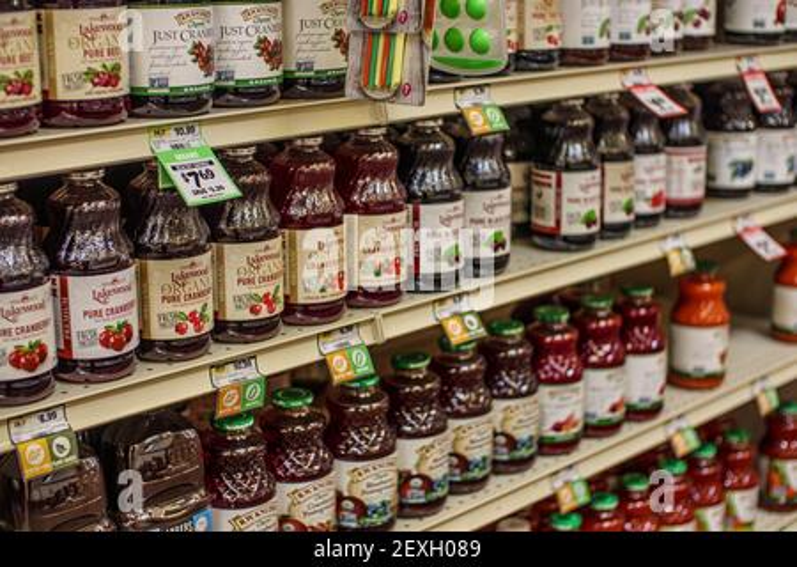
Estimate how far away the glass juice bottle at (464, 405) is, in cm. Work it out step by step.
Opposite edges: (445, 337), (465, 494)
Real size ~ 30.0 cm
Apparent size = sqrt((465 - 445)**2 + (494 - 337)**2) = 158 px
Focal length ~ 1280 px
Depth = focal length * real size / apparent size = 1280 * 30.0 / 158 = 243.0 cm
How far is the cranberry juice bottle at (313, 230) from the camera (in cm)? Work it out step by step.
Opposite edges: (301, 138), (320, 325)
Real size ~ 29.6 cm
Apparent size = sqrt((320 - 301)**2 + (325 - 138)**2) = 188 px
Depth = focal length * real size / apparent size = 1280 * 29.6 / 188 = 201.5 cm
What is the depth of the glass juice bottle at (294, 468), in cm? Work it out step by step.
Opposite edges: (289, 386), (311, 531)
Real size ~ 24.4 cm
Apparent size = sqrt((311 - 289)**2 + (531 - 386)**2) = 147 px
Depth = focal length * real size / apparent size = 1280 * 24.4 / 147 = 212.5 cm
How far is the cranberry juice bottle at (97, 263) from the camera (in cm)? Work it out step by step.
Opposite edges: (84, 171), (101, 382)
Real size ~ 29.0 cm
Apparent size = sqrt((101 - 84)**2 + (382 - 171)**2) = 212 px
Depth = focal length * real size / apparent size = 1280 * 29.0 / 212 = 175.1 cm
